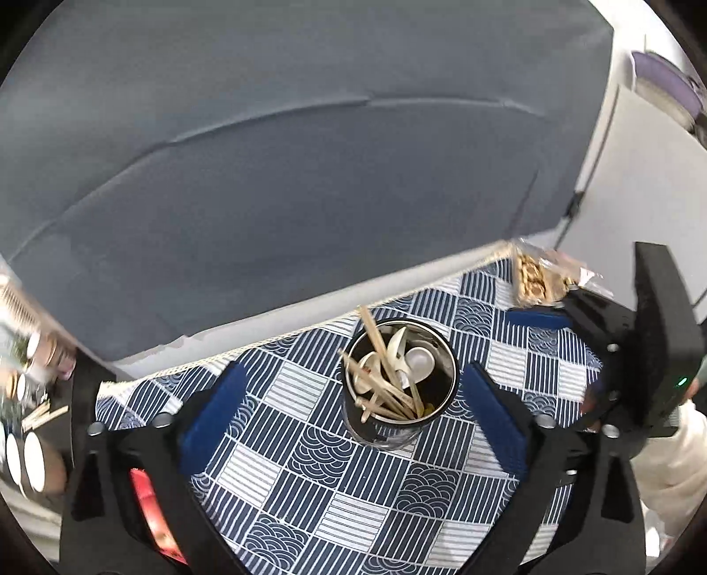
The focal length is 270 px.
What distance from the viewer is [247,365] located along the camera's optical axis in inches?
15.25

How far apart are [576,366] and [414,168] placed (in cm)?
45.0

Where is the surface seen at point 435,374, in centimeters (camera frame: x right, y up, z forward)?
(8.2, -8.7, 25.3)

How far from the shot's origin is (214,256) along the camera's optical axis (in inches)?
12.60

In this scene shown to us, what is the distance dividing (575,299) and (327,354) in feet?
1.101

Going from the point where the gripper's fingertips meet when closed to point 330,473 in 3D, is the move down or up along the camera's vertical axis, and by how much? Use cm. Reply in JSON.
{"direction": "down", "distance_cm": 20.4}

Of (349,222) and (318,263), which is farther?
(318,263)

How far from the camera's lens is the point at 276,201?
0.298 m

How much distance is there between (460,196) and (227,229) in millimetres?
344

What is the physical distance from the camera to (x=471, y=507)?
247 millimetres

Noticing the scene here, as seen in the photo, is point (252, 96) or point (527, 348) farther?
point (527, 348)

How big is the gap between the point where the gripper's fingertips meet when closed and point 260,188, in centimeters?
23.0

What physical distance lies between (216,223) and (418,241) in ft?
1.027

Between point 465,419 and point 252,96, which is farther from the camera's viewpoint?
point 465,419

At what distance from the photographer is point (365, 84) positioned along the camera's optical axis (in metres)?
0.223

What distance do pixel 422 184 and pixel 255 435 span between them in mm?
419

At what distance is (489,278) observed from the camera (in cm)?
48.9

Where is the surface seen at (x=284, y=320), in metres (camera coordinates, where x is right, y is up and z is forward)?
(-0.115, -0.056, 0.451)

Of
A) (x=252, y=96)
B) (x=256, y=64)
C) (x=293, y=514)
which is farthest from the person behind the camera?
(x=293, y=514)

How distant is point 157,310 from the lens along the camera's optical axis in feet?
1.130

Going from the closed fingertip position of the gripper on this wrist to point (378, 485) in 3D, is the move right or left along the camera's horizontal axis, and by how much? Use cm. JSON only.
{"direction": "right", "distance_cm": 3.3}

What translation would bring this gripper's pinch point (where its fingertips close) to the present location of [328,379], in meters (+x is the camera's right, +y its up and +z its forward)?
(-0.035, -0.098, 0.248)

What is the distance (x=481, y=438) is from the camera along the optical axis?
0.311 metres

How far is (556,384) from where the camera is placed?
1.136 ft

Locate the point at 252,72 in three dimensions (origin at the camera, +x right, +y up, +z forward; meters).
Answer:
(-0.092, 0.197, 0.179)

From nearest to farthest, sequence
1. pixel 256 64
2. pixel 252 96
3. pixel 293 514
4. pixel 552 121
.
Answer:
pixel 256 64 → pixel 252 96 → pixel 293 514 → pixel 552 121

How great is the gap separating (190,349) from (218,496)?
10.51 inches
